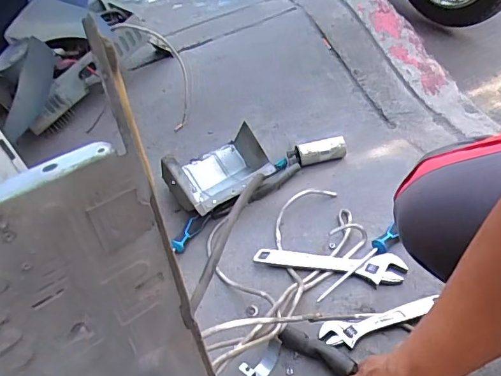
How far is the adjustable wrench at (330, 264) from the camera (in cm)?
73.0
